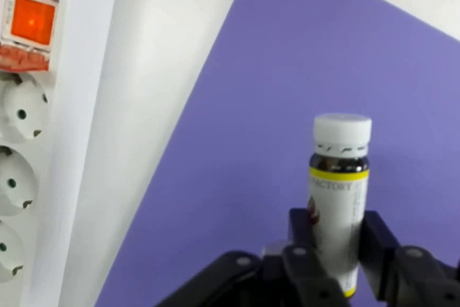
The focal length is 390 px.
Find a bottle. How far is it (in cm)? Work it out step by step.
Location: (340, 196)
Edges: (308, 203), (365, 206)
Apparent size = sqrt((365 - 308)**2 + (206 - 203)**2) = 57 px
Actual size ~ 2.3 cm
Distance = focal length * actual size / apparent size = 390 * 2.3 / 57 = 15.7 cm
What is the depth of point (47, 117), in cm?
20.6
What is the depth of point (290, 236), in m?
0.153
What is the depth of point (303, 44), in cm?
22.5
